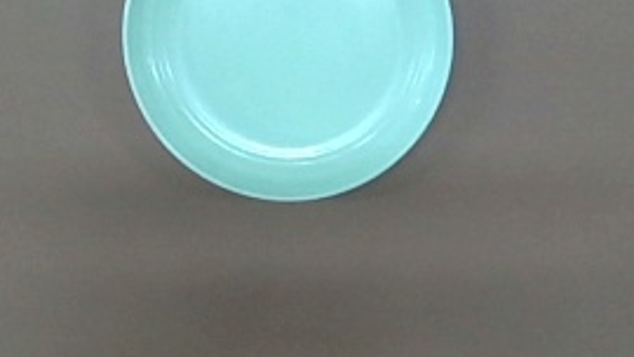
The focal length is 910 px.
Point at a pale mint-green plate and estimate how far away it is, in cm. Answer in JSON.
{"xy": [289, 24], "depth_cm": 55.8}
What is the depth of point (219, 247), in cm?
58.7
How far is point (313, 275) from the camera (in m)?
0.589
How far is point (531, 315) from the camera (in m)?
0.591
